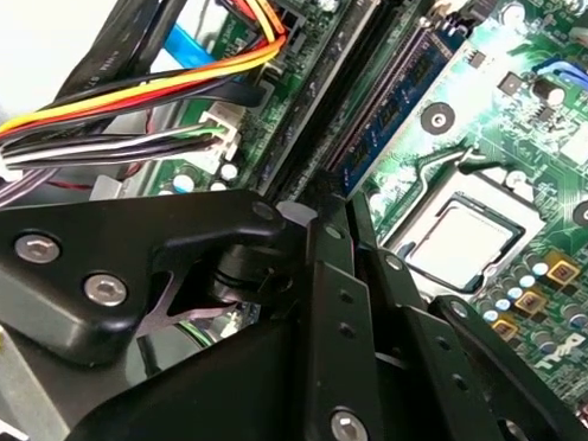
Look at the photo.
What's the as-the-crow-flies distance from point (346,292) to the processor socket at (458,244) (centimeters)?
10.6 centimeters

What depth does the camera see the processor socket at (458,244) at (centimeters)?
18.8 centimeters

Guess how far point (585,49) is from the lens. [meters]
0.151 meters

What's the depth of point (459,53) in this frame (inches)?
5.7 inches

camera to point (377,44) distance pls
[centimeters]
15.2 centimeters

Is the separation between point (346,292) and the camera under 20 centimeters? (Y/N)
Y

